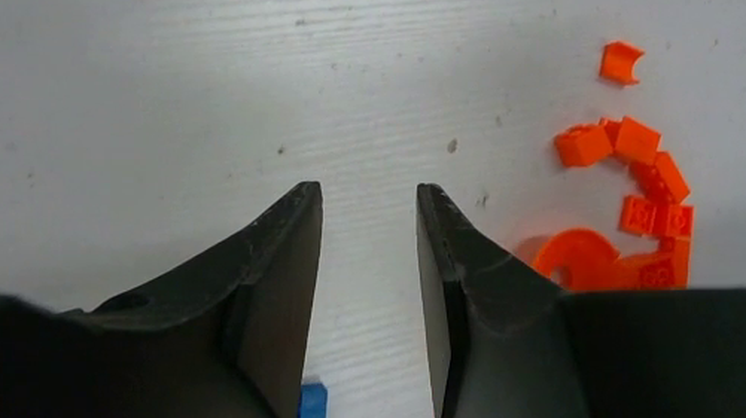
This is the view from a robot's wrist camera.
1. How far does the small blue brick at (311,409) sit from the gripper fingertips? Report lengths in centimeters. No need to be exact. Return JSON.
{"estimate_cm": 11}
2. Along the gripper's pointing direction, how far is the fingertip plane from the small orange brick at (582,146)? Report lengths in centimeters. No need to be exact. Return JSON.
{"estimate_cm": 7}
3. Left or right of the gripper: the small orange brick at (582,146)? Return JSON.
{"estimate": "right"}
